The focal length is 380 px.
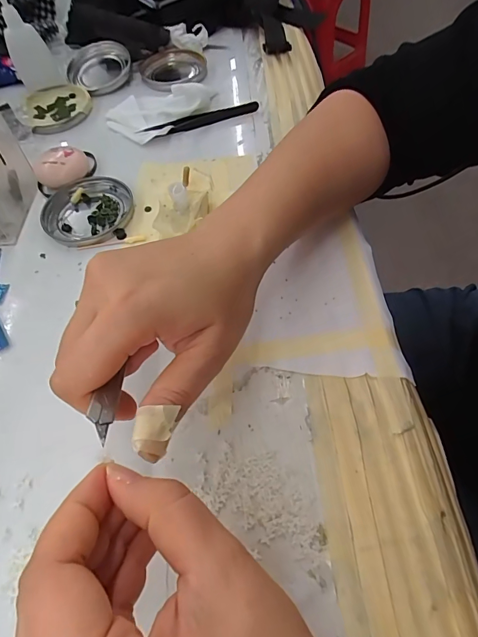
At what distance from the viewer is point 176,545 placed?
0.422 ft

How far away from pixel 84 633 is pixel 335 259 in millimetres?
262

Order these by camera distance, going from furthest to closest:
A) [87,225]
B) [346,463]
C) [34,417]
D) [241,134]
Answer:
[241,134]
[87,225]
[34,417]
[346,463]

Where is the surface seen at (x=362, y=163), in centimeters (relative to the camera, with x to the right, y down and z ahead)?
(9.0, -11.2, 27.8)

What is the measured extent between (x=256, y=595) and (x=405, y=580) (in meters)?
0.10

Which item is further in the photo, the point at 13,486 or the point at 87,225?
the point at 87,225

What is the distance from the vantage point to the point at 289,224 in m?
0.24

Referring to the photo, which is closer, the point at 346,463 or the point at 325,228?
the point at 346,463

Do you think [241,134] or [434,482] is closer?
[434,482]

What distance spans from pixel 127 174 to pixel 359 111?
230 mm

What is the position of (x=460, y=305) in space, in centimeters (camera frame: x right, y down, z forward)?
(26.5, -1.5, 45.5)

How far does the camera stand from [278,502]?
8.26 inches

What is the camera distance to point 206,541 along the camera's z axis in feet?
0.43

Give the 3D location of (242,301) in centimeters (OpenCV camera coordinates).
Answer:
(0.2, -0.9, 19.7)

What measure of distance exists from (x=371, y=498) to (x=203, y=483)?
0.09 metres

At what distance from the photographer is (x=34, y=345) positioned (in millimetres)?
278

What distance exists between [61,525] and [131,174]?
34.7cm

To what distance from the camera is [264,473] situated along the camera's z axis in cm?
22.0

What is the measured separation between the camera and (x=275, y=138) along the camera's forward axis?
1.276 ft

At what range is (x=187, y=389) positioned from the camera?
16.8 centimetres

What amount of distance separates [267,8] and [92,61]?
0.23 metres

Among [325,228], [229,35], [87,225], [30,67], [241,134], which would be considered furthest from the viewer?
[229,35]

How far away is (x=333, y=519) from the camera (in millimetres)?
205
